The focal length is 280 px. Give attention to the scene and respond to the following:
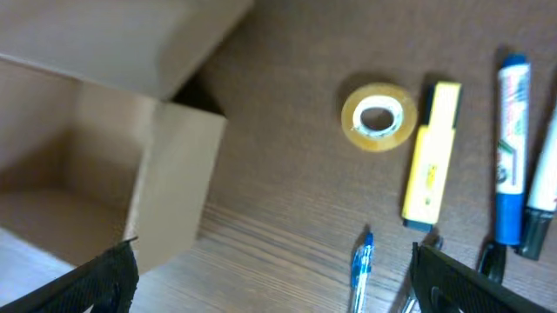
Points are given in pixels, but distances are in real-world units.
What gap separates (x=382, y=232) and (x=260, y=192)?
0.377 ft

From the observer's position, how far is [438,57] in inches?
9.01

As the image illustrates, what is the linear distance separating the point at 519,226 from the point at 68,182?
1.453 ft

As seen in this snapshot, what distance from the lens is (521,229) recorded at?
21.0 cm

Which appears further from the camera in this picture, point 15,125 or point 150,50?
point 15,125

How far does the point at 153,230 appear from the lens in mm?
219

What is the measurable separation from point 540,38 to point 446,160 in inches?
4.48

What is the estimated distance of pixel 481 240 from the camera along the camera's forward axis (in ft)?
0.740

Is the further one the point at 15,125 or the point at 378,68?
the point at 15,125

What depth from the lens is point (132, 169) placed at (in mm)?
309

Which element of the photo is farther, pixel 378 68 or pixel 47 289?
pixel 378 68

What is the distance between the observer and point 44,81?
277 millimetres

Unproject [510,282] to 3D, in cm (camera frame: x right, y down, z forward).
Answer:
(18.6, 10.1, 22.2)

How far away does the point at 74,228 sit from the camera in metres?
0.257

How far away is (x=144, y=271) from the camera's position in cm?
22.2

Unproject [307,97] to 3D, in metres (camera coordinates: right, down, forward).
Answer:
(0.029, -0.052, 0.257)

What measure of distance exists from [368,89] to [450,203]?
0.116 metres
